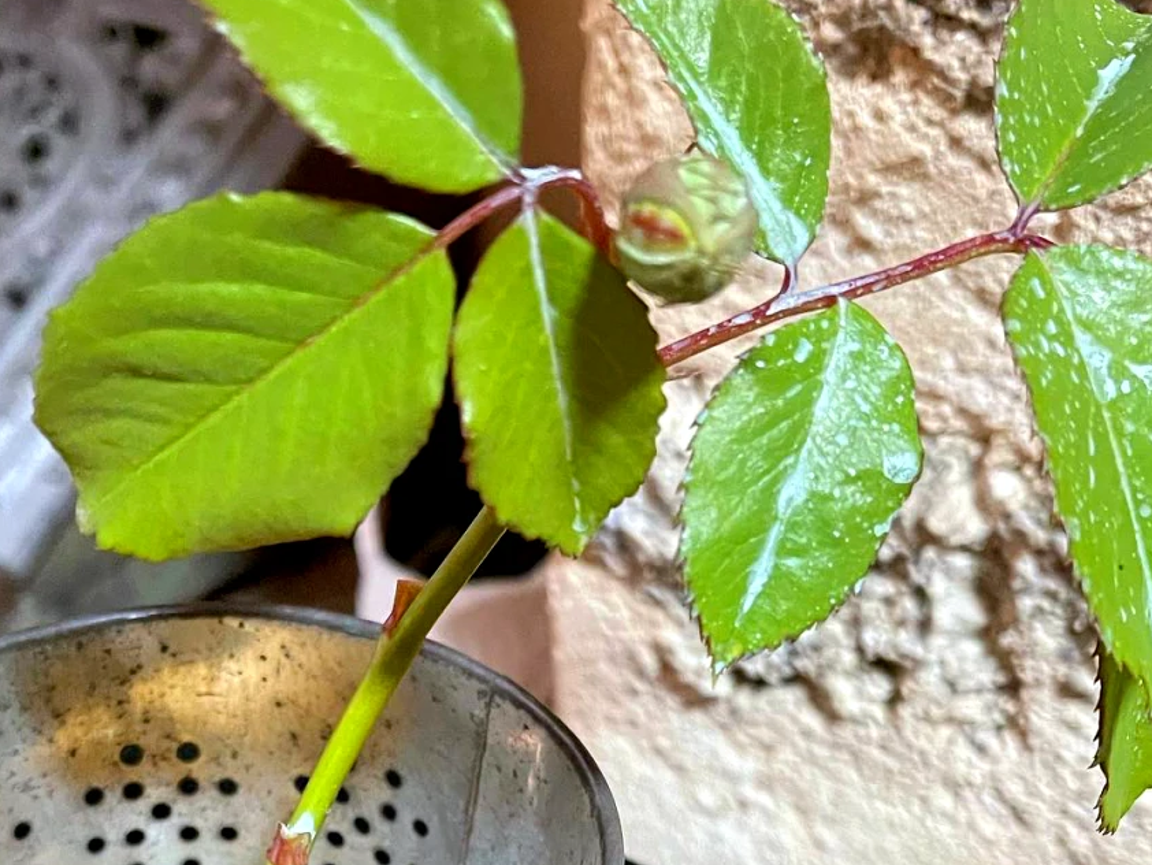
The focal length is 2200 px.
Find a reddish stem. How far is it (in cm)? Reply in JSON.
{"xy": [851, 290], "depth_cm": 27.6}
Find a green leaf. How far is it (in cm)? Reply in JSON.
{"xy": [1147, 461], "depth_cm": 26.2}
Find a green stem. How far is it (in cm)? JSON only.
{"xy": [353, 743], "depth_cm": 33.2}
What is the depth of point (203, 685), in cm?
40.4
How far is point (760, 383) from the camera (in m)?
0.273
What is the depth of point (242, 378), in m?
0.264
